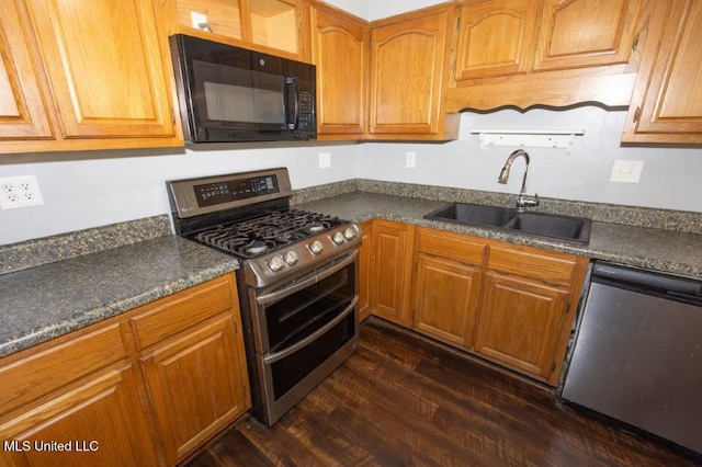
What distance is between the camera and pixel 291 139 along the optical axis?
5.57 ft

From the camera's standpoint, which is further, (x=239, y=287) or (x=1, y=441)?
(x=239, y=287)

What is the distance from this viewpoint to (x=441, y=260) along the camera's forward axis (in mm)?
1892

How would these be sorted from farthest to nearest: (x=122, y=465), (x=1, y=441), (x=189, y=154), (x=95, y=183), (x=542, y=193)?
1. (x=542, y=193)
2. (x=189, y=154)
3. (x=95, y=183)
4. (x=122, y=465)
5. (x=1, y=441)

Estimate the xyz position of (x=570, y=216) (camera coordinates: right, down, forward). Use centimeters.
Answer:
(129, -10, 186)

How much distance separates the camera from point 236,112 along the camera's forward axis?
1430 mm

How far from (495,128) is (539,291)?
106 cm

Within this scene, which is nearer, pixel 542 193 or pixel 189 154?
pixel 189 154

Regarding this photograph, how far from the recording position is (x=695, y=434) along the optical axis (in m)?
1.34

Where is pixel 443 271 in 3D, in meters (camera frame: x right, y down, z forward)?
(0.56, 0.23, 1.90)

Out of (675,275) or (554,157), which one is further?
(554,157)

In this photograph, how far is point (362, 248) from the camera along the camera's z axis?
2.05 metres

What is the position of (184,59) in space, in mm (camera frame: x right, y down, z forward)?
(-648, -678, 1232)

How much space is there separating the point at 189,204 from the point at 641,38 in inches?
85.4

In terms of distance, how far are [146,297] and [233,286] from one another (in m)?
0.33

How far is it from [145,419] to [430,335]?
160cm

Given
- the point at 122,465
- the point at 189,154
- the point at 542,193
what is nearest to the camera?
the point at 122,465

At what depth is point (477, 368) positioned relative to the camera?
75.5 inches

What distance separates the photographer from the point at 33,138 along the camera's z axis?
99 centimetres

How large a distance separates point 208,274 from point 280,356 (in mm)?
519

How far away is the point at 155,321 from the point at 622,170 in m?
2.33

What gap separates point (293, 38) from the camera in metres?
1.69

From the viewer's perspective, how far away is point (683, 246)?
1.43 metres
